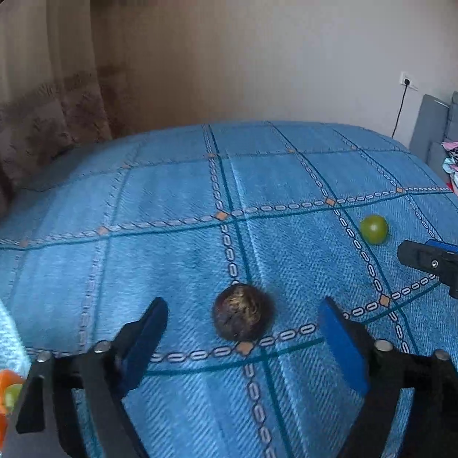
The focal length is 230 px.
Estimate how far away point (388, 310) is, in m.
0.157
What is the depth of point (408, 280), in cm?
17.4
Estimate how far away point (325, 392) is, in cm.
11.9
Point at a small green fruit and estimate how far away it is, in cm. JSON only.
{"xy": [373, 226], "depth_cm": 19.3}
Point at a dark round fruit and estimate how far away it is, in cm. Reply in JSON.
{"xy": [242, 309], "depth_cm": 13.8}
